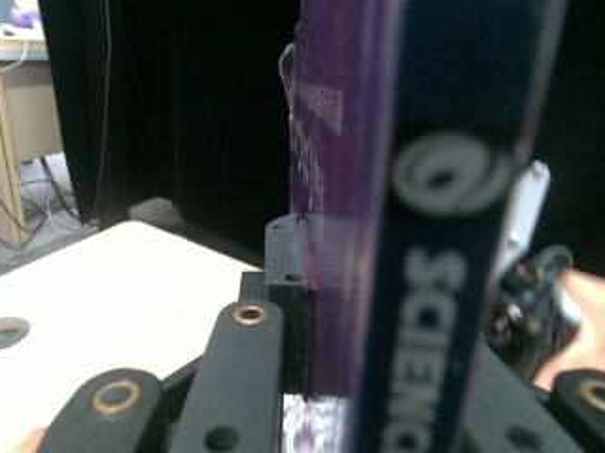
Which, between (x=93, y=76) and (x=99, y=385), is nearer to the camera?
(x=99, y=385)

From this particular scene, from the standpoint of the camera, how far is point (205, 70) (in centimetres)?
140.0

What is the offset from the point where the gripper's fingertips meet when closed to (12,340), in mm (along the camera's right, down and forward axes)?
(-273, 100, 248)

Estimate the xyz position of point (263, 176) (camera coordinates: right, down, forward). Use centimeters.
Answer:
(-13.9, -17.6, 143.5)

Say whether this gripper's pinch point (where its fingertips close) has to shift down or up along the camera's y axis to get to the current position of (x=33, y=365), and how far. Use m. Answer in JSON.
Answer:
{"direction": "down", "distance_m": 0.114}

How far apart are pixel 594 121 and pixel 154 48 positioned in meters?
1.272

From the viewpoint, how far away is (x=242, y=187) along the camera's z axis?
59.01 inches

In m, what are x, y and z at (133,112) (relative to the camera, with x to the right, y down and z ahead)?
(-0.597, -0.404, 1.399)

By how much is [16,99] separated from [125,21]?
19.23 inches

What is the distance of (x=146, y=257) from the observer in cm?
51.6

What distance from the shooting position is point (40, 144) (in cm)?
147.7

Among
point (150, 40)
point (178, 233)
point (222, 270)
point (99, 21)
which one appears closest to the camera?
point (222, 270)

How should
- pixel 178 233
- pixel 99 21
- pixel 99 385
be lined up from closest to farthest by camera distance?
1. pixel 99 385
2. pixel 99 21
3. pixel 178 233

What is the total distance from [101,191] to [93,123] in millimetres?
242

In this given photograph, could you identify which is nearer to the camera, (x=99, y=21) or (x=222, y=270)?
(x=222, y=270)

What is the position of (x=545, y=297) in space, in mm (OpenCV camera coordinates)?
(136, 40, 240)

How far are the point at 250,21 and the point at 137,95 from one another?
1.545 feet

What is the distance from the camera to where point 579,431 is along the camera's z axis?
0.195 feet

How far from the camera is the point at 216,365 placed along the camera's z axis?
62 mm

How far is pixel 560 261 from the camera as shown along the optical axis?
25.3 cm

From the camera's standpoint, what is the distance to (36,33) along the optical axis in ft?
4.731

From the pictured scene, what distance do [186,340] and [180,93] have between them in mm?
1285

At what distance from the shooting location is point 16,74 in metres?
1.310

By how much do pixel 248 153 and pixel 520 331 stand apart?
1.277 m

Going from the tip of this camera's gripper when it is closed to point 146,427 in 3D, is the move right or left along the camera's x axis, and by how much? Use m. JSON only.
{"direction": "left", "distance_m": 0.021}

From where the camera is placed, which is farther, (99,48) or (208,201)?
(208,201)

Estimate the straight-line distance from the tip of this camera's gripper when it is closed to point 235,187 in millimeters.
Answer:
1436
